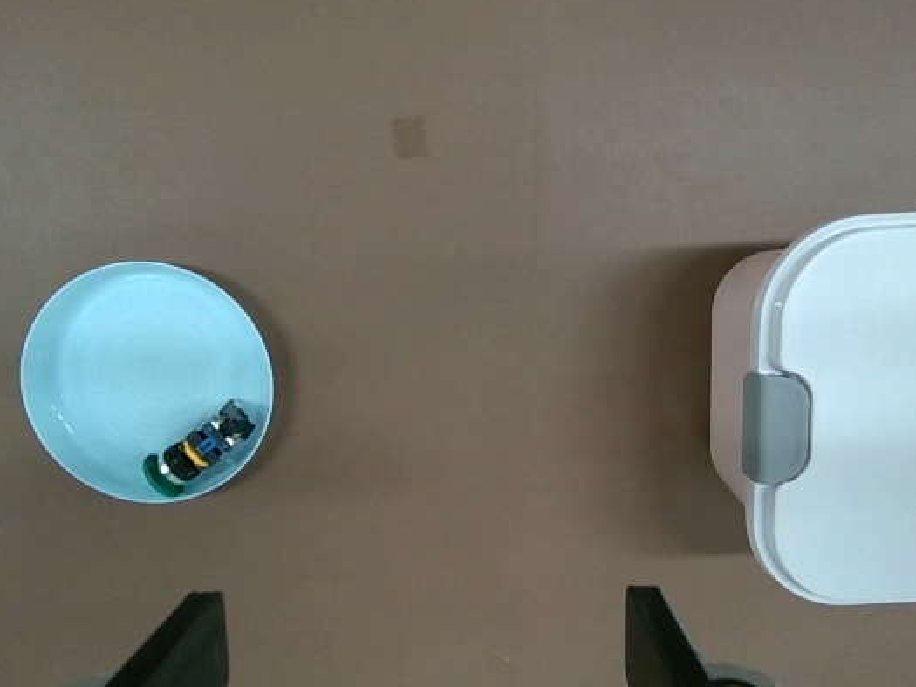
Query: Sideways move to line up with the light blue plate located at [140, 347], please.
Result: Left: 24.5 cm
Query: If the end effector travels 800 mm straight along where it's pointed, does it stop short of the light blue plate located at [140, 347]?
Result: No
